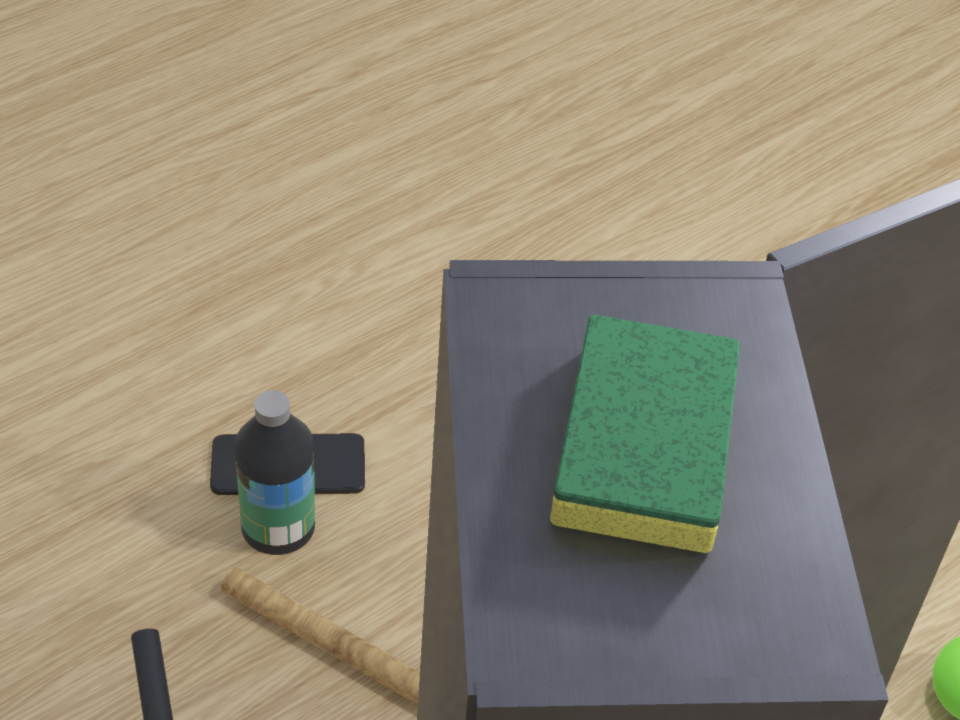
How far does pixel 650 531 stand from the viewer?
0.737 metres

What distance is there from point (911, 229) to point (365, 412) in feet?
2.788

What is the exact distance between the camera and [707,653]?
2.325 feet

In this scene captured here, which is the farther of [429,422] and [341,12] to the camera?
[341,12]

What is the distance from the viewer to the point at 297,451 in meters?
1.470

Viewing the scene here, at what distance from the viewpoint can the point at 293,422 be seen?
1.470m

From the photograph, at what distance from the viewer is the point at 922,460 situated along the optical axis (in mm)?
1119

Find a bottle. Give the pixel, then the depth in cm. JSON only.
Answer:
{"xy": [275, 477], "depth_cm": 147.0}

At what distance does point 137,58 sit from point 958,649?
116.9 cm

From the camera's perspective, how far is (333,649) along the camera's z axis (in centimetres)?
146.8

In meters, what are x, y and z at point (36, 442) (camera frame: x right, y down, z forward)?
(-0.424, 0.079, 1.626)

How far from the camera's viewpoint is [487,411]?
0.792m

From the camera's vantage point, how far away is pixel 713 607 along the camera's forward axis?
0.724 metres

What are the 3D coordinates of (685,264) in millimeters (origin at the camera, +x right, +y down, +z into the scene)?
(104, -49, 865)

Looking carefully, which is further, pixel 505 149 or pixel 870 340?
pixel 505 149

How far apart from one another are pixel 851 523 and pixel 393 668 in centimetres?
47.9

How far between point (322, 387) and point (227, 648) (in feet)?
1.029

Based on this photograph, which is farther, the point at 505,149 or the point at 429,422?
the point at 505,149
